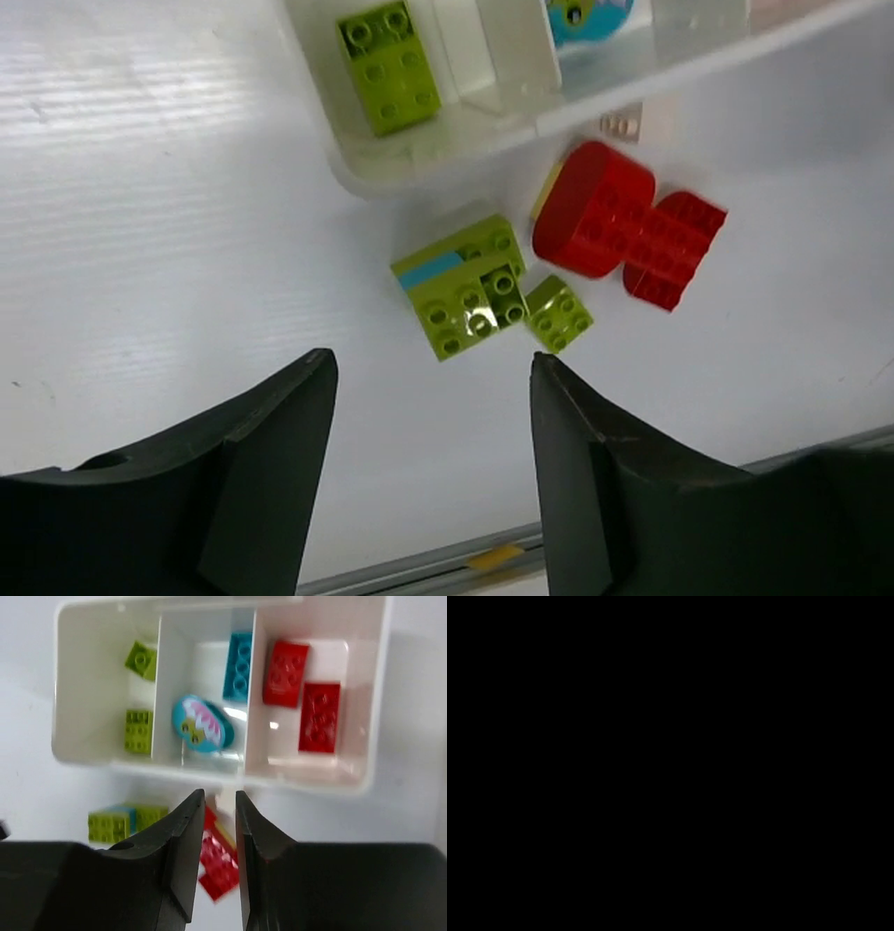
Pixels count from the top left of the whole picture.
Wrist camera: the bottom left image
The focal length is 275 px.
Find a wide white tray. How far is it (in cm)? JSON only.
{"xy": [84, 753], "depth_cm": 26.9}
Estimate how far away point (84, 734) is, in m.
0.273
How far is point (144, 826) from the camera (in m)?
0.307
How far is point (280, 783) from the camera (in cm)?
19.0
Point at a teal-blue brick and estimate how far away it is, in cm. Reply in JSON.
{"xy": [239, 664], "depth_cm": 25.8}
